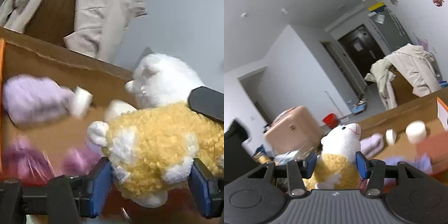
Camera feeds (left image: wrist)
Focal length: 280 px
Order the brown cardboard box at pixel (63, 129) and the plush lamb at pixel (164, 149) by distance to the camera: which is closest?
The plush lamb.
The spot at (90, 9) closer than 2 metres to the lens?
Yes.
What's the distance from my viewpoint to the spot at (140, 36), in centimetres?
176.5 centimetres.
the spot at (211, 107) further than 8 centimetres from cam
Yes.
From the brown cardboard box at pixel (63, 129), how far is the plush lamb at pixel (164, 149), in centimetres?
26.2 centimetres.
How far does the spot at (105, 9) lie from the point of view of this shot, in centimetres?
107.0 centimetres.
